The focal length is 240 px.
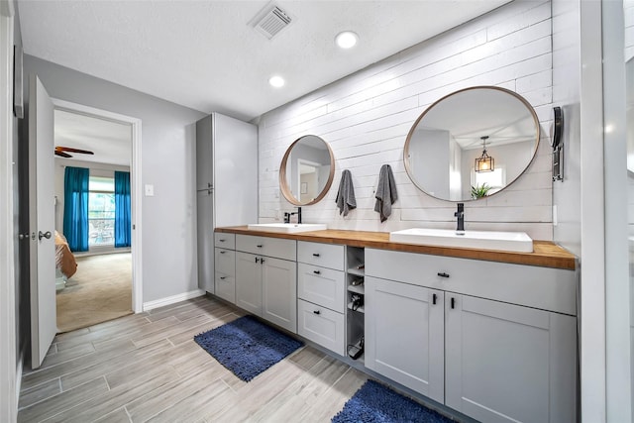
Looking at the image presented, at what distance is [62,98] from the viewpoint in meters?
2.21

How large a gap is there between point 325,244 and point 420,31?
169cm

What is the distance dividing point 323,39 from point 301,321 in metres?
2.17

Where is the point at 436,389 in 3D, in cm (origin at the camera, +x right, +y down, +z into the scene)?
(62, 92, 126)

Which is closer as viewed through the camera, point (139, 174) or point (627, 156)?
point (627, 156)

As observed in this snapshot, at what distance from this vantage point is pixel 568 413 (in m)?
0.96

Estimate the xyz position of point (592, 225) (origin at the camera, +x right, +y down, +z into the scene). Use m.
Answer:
(0.94, 0.05, 0.83)

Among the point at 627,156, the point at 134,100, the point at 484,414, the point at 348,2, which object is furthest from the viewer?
the point at 134,100

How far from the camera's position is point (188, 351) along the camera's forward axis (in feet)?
6.19

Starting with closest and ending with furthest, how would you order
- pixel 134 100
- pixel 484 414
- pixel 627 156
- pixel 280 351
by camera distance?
pixel 627 156 < pixel 484 414 < pixel 280 351 < pixel 134 100

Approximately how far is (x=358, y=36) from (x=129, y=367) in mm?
2896

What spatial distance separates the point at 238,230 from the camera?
2504 mm

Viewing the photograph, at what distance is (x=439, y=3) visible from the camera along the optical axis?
1.55 m

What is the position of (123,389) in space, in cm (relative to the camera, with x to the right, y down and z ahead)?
(-118, 108, 149)

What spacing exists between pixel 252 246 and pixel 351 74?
1.88m

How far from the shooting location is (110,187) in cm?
678

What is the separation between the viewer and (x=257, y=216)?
130 inches

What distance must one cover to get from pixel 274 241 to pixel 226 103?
1.91 m

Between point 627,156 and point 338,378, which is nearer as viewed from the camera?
point 627,156

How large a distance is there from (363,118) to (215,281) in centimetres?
239

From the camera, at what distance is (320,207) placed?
2.59 meters

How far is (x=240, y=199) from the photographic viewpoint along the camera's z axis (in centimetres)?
309

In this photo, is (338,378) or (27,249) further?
(27,249)
